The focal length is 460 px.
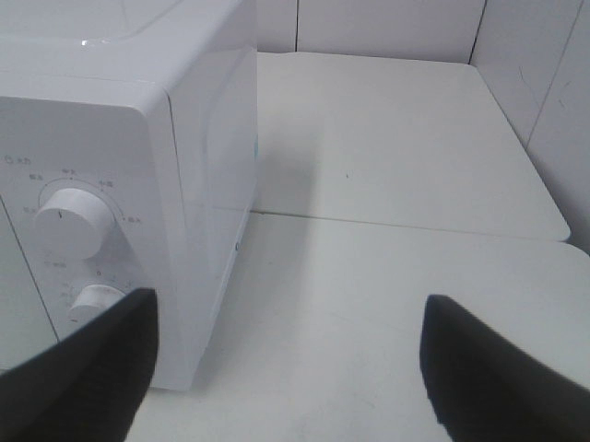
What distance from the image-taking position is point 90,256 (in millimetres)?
255

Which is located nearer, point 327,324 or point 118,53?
point 118,53

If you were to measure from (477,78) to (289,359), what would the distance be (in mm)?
734

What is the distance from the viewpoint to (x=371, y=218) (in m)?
0.547

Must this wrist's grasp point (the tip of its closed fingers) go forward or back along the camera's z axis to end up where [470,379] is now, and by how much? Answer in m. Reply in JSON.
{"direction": "back", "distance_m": 0.024}

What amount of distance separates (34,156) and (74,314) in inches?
4.04

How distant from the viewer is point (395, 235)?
524mm

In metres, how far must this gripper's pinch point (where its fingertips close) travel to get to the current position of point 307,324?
0.311

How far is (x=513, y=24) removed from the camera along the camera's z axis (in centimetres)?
78.4

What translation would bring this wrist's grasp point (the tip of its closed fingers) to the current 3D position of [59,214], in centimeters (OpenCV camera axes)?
(-12.2, -2.6, 11.9)

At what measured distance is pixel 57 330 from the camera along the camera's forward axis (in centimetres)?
32.3

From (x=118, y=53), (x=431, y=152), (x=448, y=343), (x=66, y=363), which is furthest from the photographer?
(x=431, y=152)

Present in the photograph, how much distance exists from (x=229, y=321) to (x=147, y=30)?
25.3 cm

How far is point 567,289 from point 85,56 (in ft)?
1.538

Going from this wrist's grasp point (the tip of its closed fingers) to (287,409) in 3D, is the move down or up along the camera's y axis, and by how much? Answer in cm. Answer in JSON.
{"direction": "down", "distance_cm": 12.6}

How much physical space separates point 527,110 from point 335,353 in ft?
1.712

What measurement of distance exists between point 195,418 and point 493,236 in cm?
37.0

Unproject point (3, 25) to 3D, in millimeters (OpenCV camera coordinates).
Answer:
(-197, -121, 313)

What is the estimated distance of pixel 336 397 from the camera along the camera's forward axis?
0.364 meters

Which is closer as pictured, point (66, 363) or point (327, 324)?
point (66, 363)

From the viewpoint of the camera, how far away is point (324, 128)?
2.392ft

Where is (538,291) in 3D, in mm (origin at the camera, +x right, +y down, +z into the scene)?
(241, 86, 461)

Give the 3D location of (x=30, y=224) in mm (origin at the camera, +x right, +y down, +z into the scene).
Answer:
(-152, 11, 268)

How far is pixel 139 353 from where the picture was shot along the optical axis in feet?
0.337

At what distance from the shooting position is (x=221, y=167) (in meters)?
0.378

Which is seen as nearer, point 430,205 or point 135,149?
point 135,149

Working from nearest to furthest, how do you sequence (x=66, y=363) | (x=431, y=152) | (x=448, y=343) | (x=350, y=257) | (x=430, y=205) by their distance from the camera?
(x=66, y=363)
(x=448, y=343)
(x=350, y=257)
(x=430, y=205)
(x=431, y=152)
